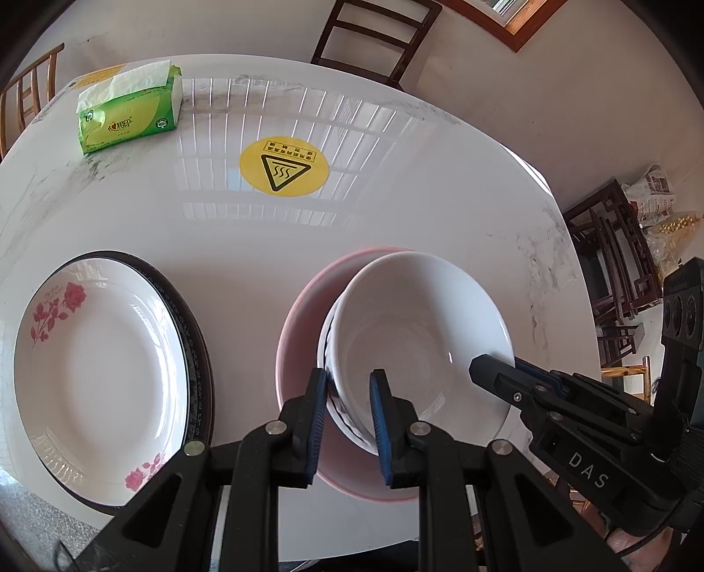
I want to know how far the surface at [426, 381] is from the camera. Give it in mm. ~165 mm
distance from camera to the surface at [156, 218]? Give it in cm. ~19.3 cm
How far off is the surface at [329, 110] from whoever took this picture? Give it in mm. ~318 mm
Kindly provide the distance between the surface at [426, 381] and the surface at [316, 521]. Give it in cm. ~14.7 cm
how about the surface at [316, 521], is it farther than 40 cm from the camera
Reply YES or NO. NO
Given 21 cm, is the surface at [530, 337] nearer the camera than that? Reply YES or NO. NO
